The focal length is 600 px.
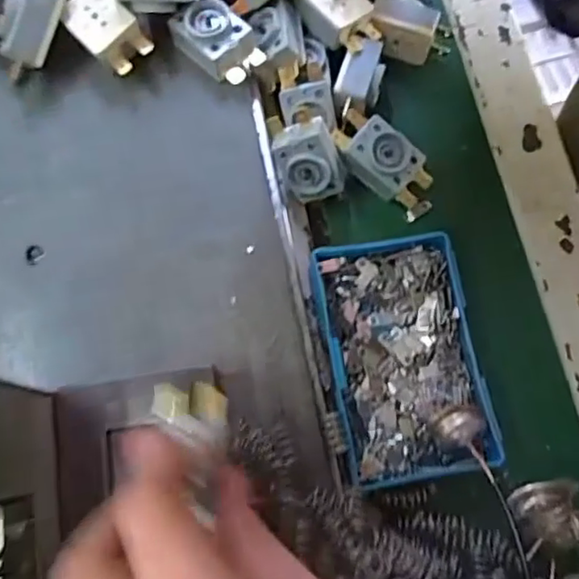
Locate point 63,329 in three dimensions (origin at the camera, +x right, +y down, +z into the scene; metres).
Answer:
(-0.107, 0.019, 0.285)

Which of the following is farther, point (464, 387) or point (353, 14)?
point (353, 14)

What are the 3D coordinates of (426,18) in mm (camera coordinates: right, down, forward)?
(76, -151, 335)

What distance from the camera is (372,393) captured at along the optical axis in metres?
0.297

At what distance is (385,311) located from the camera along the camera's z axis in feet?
1.010

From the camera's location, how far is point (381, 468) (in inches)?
10.97

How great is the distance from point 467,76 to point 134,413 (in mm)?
262

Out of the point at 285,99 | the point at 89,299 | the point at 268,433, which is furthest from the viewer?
the point at 285,99

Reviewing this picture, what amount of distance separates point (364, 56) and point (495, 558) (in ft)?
0.857

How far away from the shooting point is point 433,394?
294 mm

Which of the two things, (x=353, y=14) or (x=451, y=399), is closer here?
(x=451, y=399)

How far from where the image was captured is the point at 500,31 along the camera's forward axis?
1.172 feet

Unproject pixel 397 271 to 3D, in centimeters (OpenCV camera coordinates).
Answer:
(5.5, -0.9, 30.7)

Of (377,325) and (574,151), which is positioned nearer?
(377,325)

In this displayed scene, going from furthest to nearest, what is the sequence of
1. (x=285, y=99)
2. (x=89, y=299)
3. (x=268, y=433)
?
(x=285, y=99)
(x=89, y=299)
(x=268, y=433)

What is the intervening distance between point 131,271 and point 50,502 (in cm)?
11.3

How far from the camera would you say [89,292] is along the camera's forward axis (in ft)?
0.953

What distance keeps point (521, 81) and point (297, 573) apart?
29.6 cm

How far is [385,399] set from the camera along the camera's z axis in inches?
11.63

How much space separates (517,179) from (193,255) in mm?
184

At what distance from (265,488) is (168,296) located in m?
0.099

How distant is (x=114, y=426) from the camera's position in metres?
0.248

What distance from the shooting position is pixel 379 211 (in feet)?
1.104
